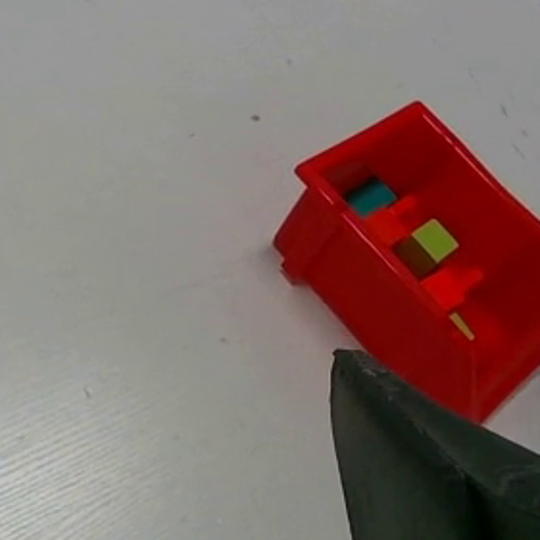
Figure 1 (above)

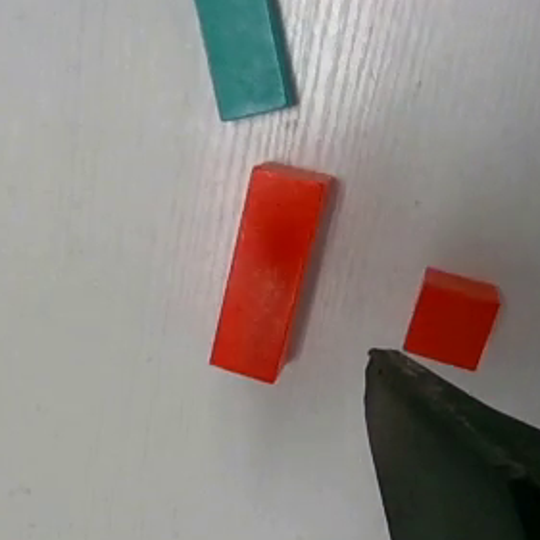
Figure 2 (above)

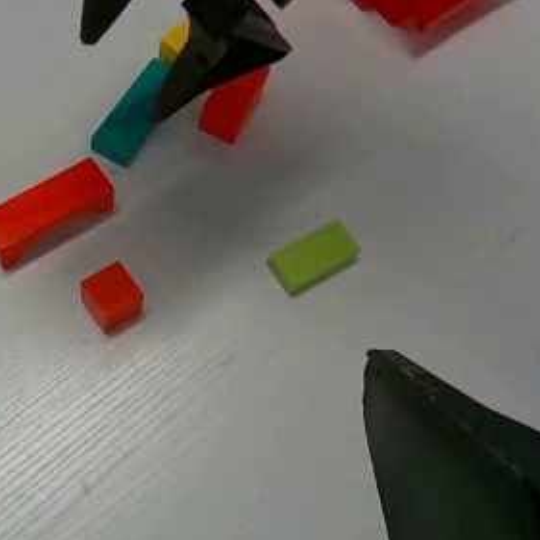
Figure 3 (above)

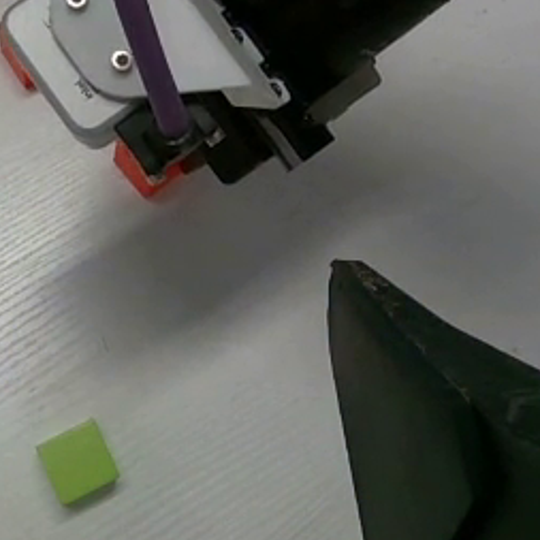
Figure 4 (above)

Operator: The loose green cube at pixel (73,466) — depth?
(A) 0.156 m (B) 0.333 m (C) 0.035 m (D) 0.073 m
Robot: (B)
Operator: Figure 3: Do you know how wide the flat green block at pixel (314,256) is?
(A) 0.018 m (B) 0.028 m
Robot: (B)
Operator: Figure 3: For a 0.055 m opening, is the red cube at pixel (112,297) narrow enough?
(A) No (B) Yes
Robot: (B)
